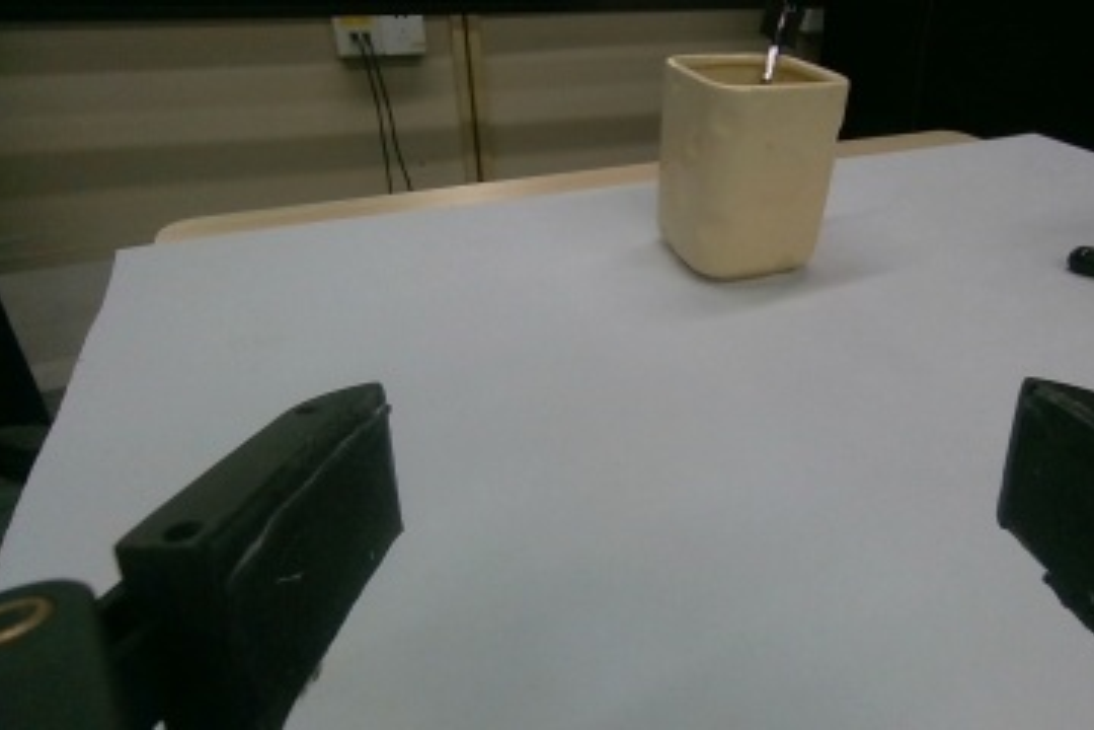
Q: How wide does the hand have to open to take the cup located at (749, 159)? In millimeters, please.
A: ~96 millimeters
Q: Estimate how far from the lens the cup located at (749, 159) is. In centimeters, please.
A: ~33.6 centimeters
